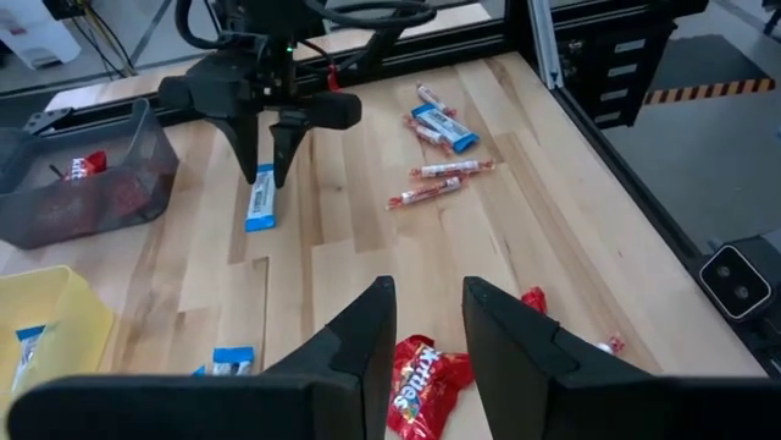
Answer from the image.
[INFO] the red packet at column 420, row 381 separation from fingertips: 20.0 centimeters.
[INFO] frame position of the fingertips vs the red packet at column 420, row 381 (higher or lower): Higher.
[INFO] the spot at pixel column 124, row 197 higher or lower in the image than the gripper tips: Higher.
